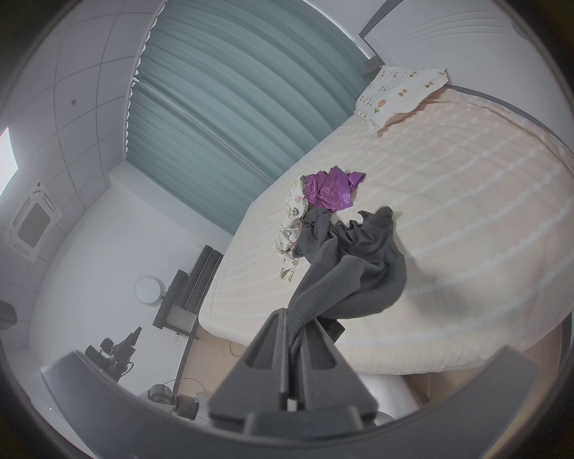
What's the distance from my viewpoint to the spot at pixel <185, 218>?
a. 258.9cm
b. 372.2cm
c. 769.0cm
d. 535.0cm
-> a
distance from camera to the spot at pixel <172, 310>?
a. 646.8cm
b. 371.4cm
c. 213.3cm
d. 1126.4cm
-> c
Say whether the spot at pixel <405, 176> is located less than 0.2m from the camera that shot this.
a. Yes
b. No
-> b
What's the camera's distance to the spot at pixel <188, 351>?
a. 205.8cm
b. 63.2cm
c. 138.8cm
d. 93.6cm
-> a
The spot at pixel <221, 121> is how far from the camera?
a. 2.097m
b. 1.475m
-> b
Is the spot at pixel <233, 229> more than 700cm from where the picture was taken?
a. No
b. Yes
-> a
